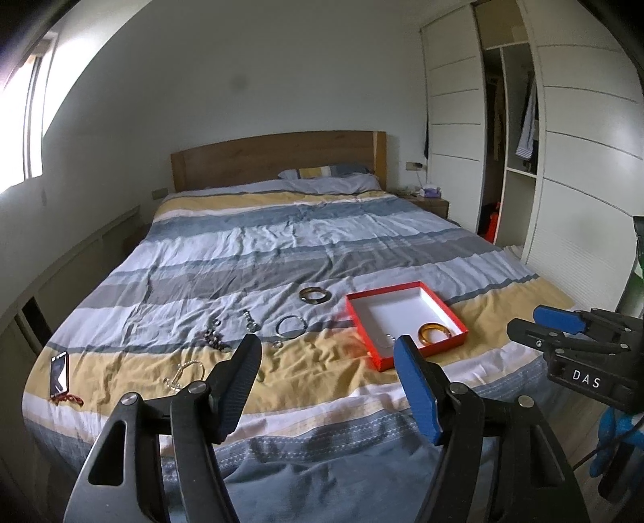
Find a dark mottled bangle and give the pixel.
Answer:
[315, 295]

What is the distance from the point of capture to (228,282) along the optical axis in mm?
700

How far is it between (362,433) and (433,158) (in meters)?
2.412

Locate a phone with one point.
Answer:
(59, 371)

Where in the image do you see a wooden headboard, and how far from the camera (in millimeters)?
(278,159), 1852 millimeters

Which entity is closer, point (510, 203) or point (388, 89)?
point (510, 203)

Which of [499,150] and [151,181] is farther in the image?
[151,181]

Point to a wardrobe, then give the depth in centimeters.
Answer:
(502, 133), 123.7 centimeters

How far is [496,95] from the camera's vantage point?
3.621 ft

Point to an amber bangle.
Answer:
(435, 332)

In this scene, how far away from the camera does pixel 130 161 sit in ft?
5.005

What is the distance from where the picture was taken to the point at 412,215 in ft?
4.099

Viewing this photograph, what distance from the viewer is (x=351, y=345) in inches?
18.65

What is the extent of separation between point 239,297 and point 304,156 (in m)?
1.623

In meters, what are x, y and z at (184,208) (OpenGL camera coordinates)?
(-0.943, 0.430, -1.405)

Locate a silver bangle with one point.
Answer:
(290, 325)

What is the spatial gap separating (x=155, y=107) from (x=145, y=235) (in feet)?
3.855

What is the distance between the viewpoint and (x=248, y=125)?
5.620 ft

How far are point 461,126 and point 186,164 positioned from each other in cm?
229.3

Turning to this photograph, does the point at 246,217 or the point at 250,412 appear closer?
the point at 250,412

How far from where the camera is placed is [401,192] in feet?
7.168

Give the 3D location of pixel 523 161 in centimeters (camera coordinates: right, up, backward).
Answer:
(133.9, 77.3, -116.9)

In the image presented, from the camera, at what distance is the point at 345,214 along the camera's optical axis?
4.242ft
